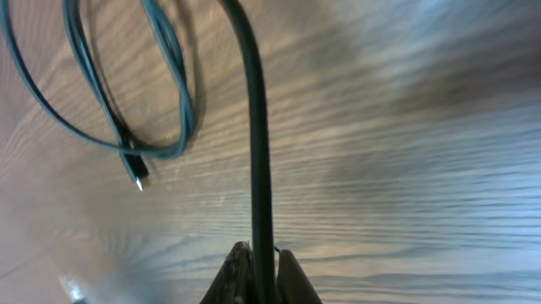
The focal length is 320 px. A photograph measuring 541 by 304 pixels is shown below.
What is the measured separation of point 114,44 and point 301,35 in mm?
126

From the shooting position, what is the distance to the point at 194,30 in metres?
0.139

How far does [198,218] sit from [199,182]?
0.037 m

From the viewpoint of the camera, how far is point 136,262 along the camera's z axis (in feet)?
1.198

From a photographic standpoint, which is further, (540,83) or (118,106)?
(118,106)

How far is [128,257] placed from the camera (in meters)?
0.373

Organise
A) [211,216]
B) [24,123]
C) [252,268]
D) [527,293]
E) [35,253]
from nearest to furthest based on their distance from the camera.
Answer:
[252,268] < [527,293] < [211,216] < [24,123] < [35,253]

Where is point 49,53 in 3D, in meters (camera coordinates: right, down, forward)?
(-0.169, -0.075, 0.238)

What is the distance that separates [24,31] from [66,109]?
0.215ft

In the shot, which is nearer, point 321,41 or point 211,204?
point 321,41

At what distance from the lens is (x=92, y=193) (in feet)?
1.110

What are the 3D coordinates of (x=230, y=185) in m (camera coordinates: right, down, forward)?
(-0.022, 0.019, 0.179)

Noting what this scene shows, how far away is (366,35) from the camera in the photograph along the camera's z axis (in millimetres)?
98

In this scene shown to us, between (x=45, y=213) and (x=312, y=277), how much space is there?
579mm

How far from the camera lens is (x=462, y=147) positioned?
9.7cm

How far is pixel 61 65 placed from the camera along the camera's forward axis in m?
0.235

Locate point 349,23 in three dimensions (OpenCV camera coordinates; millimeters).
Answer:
(25, -41, 99)

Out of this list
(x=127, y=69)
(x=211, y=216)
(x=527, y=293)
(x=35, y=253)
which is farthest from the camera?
(x=35, y=253)

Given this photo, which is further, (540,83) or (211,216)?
(211,216)

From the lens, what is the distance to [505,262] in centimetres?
10.6

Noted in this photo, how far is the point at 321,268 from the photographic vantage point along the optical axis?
0.167 meters

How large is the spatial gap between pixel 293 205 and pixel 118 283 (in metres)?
0.432

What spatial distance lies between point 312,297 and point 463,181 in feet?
0.227
